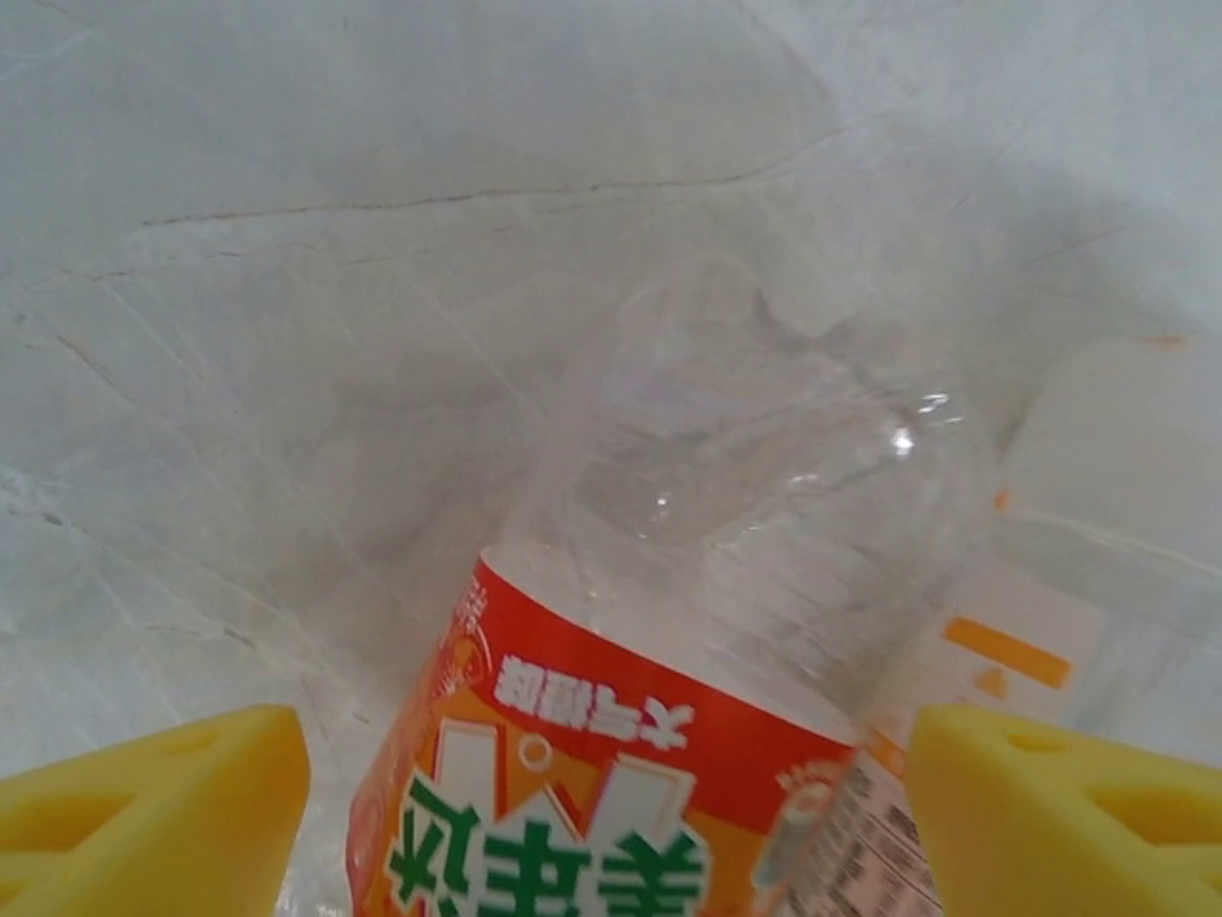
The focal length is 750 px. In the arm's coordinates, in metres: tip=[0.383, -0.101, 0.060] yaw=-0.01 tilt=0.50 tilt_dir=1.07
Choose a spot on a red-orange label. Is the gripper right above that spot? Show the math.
Red-orange label: pixel (632, 765)
Where the gripper would land: (606, 744)
Error right in the image ≈ -0.002 m
Error up in the image ≈ 0.006 m (measured in the arm's xy plane; from this camera angle, the point appears below the landing spot)
Image right, in the arm's axes = (cos(yaw), sin(yaw)) = (cos(-0.01), sin(-0.01)) = (1.000, -0.010)
Image up, in the arm's axes = (-sin(yaw), cos(yaw)) = (0.010, 1.000)
Move = error right × image right + error up × image up = -0.002 × (1.000, -0.010) + 0.006 × (0.010, 1.000) = (-0.002, 0.006) m
Goal = tip + move = (0.383, -0.101) + (-0.002, 0.006) = (0.381, -0.095) m
Distance to move = √((-0.002)² + 0.006²) = 0.006 m
Lined up (within 0.02 m)? 0.006 < 0.02, so yes
